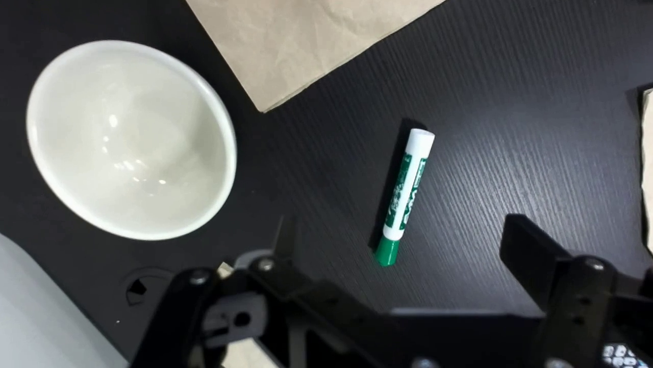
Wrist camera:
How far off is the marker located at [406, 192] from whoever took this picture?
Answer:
about 29.0 centimetres
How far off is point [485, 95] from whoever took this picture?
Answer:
about 27.8 centimetres
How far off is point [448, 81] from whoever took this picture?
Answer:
about 27.5 centimetres
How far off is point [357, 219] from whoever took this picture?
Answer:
about 31.8 centimetres
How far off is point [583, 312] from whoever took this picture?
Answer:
about 8.7 centimetres
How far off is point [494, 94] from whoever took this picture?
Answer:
about 27.8 centimetres
